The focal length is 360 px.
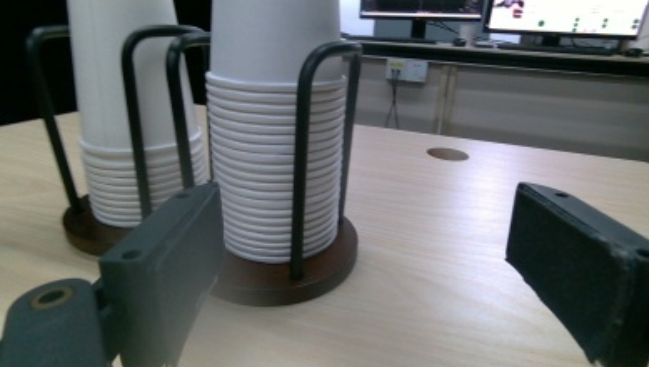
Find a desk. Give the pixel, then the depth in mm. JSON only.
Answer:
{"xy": [506, 59], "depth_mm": 1097}

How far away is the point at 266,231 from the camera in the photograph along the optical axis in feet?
0.640

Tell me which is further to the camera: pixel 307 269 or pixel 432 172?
pixel 432 172

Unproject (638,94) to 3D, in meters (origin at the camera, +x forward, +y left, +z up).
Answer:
(1.330, -1.193, 0.340)

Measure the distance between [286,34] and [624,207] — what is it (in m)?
0.335

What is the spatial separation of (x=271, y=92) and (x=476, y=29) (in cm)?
184.4

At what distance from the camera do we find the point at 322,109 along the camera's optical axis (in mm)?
181

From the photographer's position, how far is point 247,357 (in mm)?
162

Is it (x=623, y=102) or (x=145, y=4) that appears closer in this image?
(x=145, y=4)

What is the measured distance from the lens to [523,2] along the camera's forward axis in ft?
5.207

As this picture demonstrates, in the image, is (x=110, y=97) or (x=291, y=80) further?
(x=110, y=97)

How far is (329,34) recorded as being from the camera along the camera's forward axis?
17.4cm

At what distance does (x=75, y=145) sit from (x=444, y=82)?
144.8 cm

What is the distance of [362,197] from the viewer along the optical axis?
0.315 metres

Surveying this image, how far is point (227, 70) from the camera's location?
0.171 metres

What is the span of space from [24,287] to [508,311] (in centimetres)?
25.9

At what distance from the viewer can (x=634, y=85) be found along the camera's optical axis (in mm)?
1323

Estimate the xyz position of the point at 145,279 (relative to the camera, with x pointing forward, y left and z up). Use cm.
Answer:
(6.4, 3.1, -1.7)
